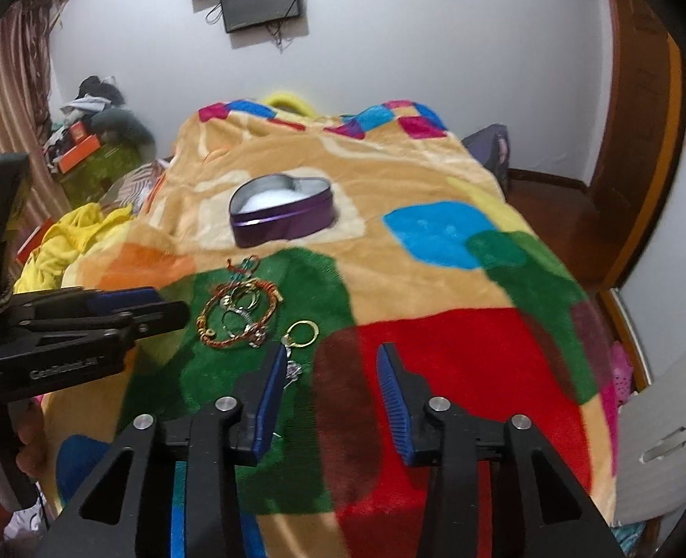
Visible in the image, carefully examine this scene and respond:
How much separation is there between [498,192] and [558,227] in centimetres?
113.2

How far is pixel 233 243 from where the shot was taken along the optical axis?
24.5cm

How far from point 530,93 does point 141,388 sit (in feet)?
6.288

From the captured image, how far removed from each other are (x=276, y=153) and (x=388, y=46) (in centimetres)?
123.0

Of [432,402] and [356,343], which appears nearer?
[432,402]

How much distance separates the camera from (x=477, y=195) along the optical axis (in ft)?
0.899

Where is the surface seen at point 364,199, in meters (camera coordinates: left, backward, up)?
(-0.023, -0.280, 0.081)

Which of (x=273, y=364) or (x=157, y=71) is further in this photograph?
(x=157, y=71)

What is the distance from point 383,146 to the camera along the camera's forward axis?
0.614m

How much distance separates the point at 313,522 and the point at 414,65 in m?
1.607

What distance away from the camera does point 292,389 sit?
13.8 centimetres

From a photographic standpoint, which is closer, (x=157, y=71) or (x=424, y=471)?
(x=424, y=471)

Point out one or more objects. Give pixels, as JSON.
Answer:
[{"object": "gold ring", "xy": [305, 333]}, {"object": "bracelets", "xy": [237, 315]}]

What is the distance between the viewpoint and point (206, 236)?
26.3 cm

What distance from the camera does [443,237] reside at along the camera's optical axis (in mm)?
222

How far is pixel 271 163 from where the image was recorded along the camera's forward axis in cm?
35.1

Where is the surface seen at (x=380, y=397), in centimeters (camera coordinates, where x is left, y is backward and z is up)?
(-1.9, -13.0, -5.8)

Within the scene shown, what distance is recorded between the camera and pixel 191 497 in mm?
39
